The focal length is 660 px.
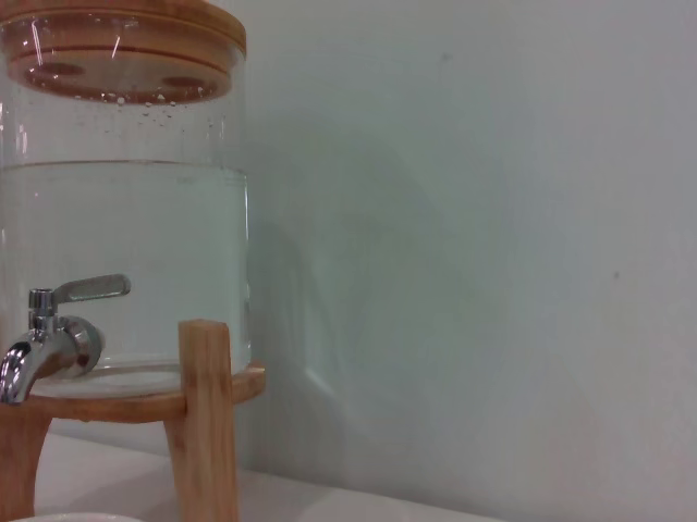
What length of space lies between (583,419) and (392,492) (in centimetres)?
15.2

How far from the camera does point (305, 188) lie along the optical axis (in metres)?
0.511

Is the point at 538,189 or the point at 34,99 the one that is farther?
the point at 538,189

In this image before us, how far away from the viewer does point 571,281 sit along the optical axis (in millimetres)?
423

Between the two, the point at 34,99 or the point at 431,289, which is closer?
the point at 34,99

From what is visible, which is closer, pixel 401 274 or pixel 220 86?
pixel 220 86

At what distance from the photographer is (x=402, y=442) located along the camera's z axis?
0.484 m

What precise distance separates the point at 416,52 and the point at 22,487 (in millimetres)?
386

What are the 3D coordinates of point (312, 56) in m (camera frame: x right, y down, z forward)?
(-0.033, -0.158, 0.503)

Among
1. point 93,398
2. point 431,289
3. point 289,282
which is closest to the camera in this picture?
point 93,398

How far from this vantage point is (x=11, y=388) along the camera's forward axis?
31.4cm

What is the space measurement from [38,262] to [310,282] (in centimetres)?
20.5

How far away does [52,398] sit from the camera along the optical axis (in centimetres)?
36.5

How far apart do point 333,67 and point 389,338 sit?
0.677 feet

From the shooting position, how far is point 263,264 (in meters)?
0.535

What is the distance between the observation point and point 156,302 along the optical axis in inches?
14.64

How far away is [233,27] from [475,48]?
0.160 metres

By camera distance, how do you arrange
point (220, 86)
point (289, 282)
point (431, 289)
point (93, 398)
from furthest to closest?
point (289, 282) > point (431, 289) > point (220, 86) > point (93, 398)

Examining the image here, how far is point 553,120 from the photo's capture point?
1.387ft

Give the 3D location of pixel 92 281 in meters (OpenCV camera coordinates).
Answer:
(-0.130, 0.008, 0.327)

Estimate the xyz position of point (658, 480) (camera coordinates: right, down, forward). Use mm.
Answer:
(184, 132, 406)

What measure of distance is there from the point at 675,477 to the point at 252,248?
1.119 ft

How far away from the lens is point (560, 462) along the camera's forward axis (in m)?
0.432
